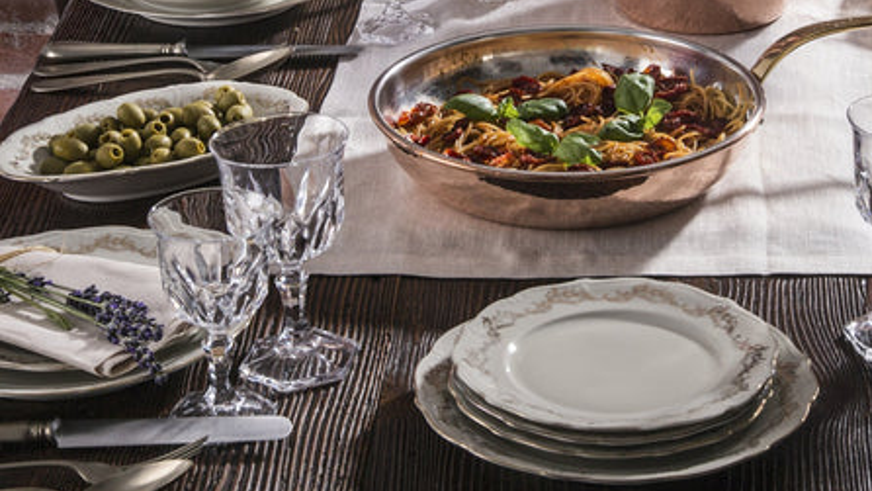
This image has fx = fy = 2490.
**What's the camera depth reading for the silver knife located at (180, 51)?**
183 cm

**What distance is the pasta in copper pan from the camera at?**
166 cm

**Please tell me the depth of the spot at (317, 89) as seen from the camera.**
180 cm

**How far away does the spot at (245, 243) sit from the point where this was shot?**
143 cm

**What depth does the camera see the spot at (67, 69) at?**
181 cm

**How distant is the silver knife located at (180, 51) from the pasta in copper pan located at (579, 122)?**
34 cm

**distance camera the spot at (108, 196)**
163 cm

**What is the Euclidean distance between the spot at (67, 69) and the spot at (245, 243)?**
43 cm

